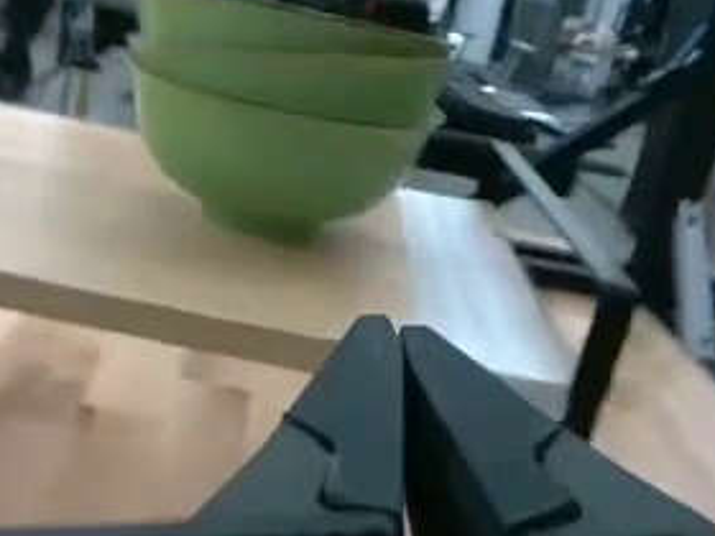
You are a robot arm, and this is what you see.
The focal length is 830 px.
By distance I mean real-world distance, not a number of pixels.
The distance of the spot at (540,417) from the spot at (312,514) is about 27 mm.
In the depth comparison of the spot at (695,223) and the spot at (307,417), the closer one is the spot at (307,417).
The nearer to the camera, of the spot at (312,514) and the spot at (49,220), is the spot at (312,514).
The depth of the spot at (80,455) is 401 mm.
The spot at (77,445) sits 409 mm from the camera.
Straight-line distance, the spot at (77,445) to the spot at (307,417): 364 mm.
